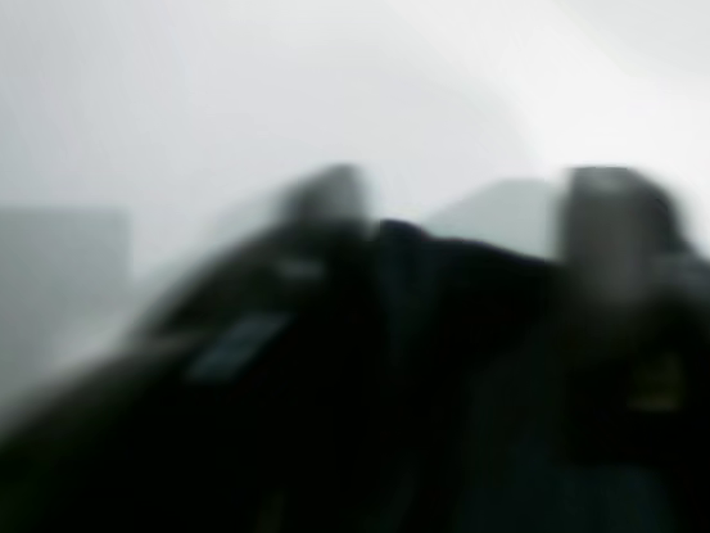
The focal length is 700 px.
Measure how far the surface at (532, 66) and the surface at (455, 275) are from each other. Looks like 3.9 cm.
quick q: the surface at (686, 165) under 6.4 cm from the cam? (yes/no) no
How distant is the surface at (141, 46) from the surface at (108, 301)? That's roughly 4.1 cm.
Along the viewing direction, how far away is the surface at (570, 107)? Close to 11.5 cm.
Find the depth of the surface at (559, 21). It's about 11.4 cm away.
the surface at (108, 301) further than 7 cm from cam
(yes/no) yes
